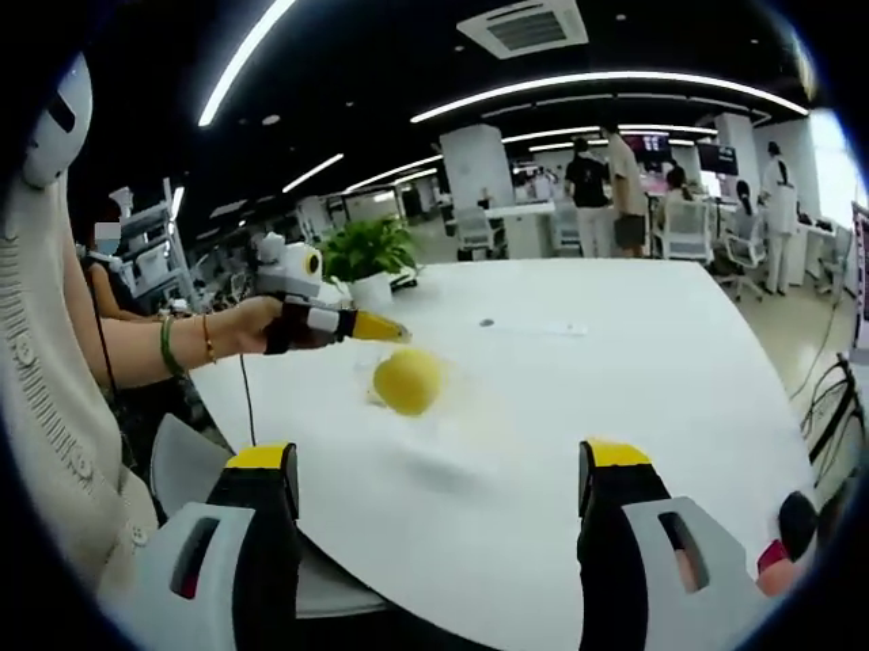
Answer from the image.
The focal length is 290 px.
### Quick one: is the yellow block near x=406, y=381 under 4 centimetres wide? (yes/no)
No

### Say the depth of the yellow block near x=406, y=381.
Roughly 0.303 metres from the viewpoint.

